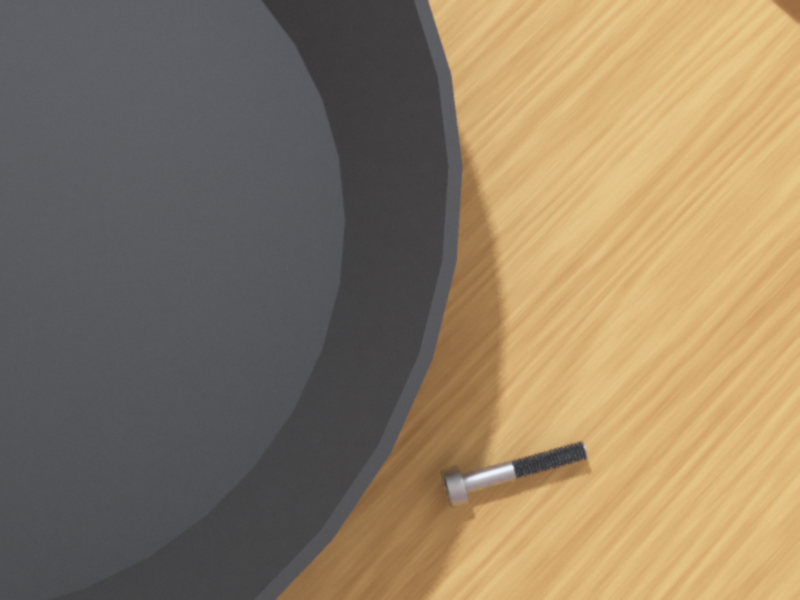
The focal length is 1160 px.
Q: Quick one: depth of the bolt at pixel (507, 471)? (Unit: inches)
A: 10.6
Q: Determine whether the point at (663, 472) is located at a distance greater than 7 inches from the camera. Return a boolean.
A: True
Q: How far apart, point to point, are the point at (325, 216) and the bolt at pixel (507, 471)? (Unit: inches)
A: 3.0
Q: How far away does the point at (457, 553) sit from the point where this was shot? (Unit: inches)
A: 10.7
